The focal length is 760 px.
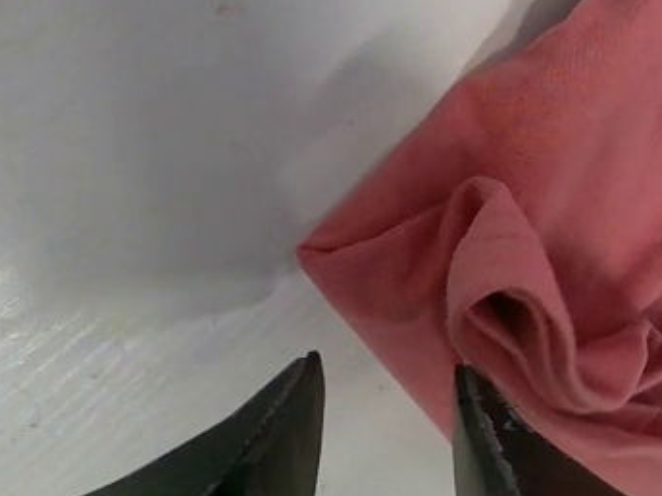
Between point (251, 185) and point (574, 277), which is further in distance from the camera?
point (574, 277)

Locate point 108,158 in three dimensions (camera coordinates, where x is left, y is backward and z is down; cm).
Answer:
(3.8, -13.7, -1.5)

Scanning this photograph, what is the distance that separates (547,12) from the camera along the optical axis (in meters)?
0.16

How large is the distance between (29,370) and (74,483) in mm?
35

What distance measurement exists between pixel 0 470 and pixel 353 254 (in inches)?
3.39

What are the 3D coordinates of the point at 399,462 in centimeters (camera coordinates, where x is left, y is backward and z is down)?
(-2.0, -21.8, 6.3)

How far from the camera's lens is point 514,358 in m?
0.17

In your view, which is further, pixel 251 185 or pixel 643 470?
pixel 643 470

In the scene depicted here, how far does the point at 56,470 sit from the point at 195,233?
0.06 m

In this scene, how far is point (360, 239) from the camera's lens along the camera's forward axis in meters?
0.17

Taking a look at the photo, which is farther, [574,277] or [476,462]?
[574,277]

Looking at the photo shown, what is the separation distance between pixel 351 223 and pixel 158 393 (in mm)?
56

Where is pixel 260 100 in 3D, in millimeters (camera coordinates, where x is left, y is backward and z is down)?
(13, -143, -27)

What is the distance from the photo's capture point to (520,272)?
0.499 ft

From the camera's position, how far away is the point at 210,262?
157mm

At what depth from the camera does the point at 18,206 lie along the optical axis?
13.6cm

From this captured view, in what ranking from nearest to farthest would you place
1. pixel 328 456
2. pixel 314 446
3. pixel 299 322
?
pixel 314 446 → pixel 299 322 → pixel 328 456

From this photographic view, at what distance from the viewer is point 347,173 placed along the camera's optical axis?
0.521 ft

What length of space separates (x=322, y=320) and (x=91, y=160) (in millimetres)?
65

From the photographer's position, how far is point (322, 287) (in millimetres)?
166

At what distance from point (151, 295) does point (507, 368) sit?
0.08 metres

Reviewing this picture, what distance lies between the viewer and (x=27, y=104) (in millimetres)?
128

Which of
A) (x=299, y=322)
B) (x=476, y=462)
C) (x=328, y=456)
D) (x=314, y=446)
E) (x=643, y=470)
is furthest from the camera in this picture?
(x=643, y=470)
